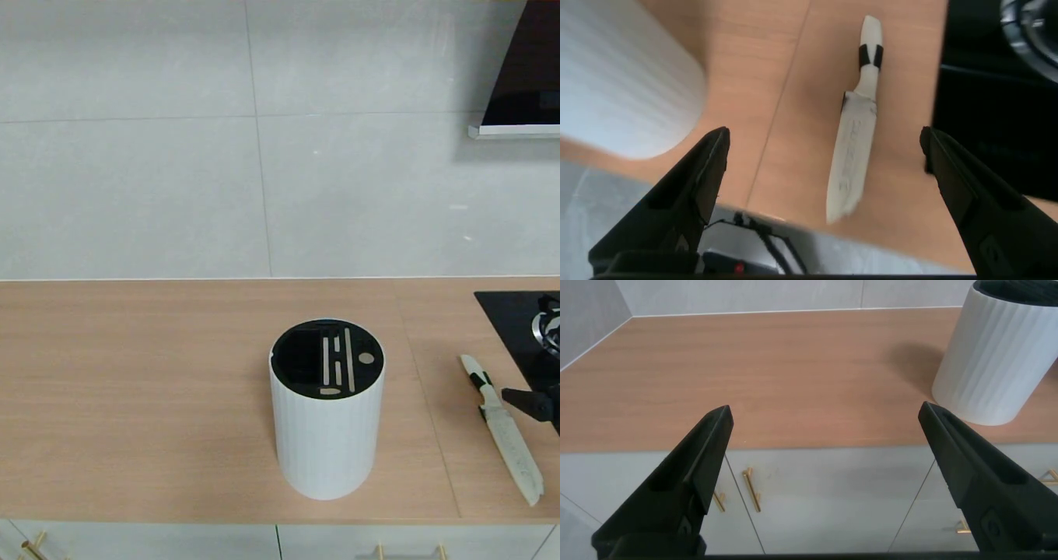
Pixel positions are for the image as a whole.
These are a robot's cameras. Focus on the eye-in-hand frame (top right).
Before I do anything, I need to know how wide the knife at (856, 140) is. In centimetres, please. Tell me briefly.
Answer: roughly 4.4cm
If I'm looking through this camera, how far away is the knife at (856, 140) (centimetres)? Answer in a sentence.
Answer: I'd estimate 30.5cm.
